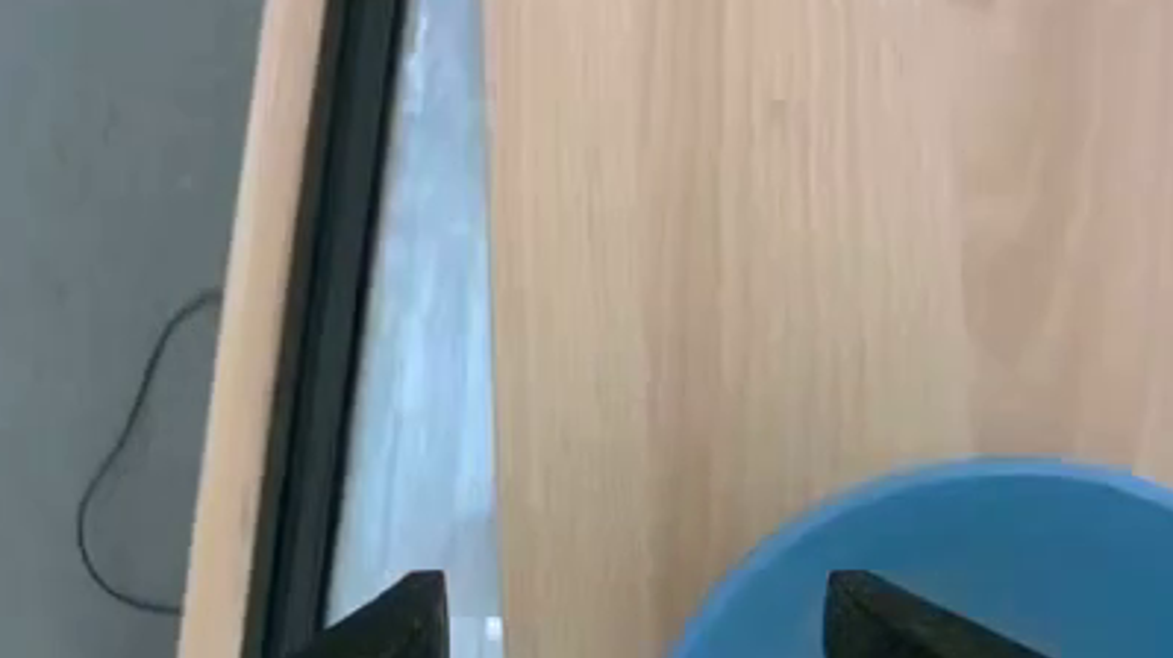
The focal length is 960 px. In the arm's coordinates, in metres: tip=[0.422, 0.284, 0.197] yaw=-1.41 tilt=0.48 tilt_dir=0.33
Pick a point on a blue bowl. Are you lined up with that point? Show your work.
Blue bowl: pixel (1077, 556)
Spot straight below the gripper: (643, 592)
Offset right in the image ≈ 0.090 m
Offset up in the image ≈ 0.008 m
Image right, in the arm's axes = (cos(yaw), sin(yaw)) = (cos(-1.41), sin(-1.41)) = (0.160, -0.987)
Image up, in the arm's axes = (-sin(yaw), cos(yaw)) = (0.987, 0.160)
Move = offset right × image right + offset up × image up = 0.090 × (0.160, -0.987) + 0.008 × (0.987, 0.160) = (0.022, -0.088) m
Goal = tip + move = (0.422, 0.284) + (0.022, -0.088) = (0.444, 0.196) m
Length of the move = √(0.022² + (-0.088)²) = 0.091 m
Lined up (within 0.02 m)? 0.091 ≥ 0.02, so no
